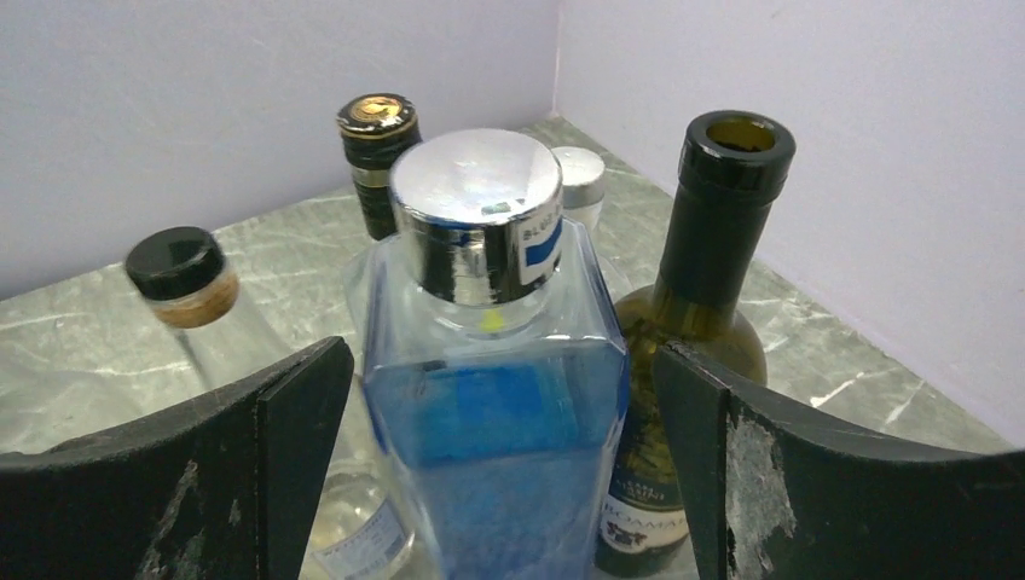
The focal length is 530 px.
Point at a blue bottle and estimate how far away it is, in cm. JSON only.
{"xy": [496, 365], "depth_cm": 11.2}
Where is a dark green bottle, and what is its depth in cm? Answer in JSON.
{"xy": [737, 145], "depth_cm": 15.5}
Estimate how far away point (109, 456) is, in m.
0.07
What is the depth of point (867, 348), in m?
0.45
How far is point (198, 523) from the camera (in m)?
0.08
